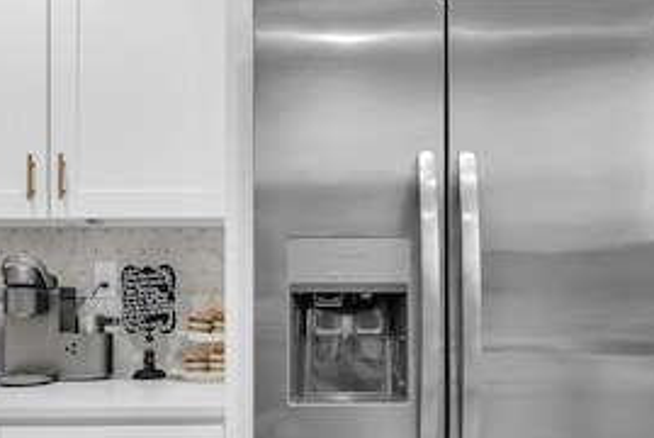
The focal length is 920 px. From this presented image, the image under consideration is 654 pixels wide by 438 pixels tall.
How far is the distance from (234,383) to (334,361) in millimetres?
305

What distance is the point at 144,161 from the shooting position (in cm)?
264

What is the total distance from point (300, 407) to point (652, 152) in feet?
3.05

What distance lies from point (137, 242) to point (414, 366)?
53.0 inches

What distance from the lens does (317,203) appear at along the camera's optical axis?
77.1 inches

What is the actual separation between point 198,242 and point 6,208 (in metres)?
0.61

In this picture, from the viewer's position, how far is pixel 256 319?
194 centimetres

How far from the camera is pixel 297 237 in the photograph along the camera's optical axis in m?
1.95

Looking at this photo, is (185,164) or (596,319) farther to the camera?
(185,164)

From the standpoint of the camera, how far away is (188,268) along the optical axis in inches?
117

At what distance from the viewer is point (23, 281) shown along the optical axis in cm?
256

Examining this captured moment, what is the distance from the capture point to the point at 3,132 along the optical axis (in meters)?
2.64

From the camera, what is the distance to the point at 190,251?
297 centimetres

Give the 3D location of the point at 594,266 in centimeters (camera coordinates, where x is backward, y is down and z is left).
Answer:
(-195, 10, -57)

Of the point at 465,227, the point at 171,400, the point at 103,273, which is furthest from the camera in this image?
the point at 103,273

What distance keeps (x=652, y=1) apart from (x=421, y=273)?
767mm

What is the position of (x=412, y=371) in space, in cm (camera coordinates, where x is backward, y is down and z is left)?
(-191, 32, -18)

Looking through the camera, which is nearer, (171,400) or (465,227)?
(465,227)

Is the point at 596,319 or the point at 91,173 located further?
the point at 91,173

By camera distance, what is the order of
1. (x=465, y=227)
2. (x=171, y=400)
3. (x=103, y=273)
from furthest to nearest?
(x=103, y=273)
(x=171, y=400)
(x=465, y=227)

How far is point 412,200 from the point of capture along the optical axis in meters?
1.96

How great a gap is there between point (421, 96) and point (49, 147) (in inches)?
46.6

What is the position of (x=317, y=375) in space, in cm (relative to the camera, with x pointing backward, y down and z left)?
(-199, 34, 2)
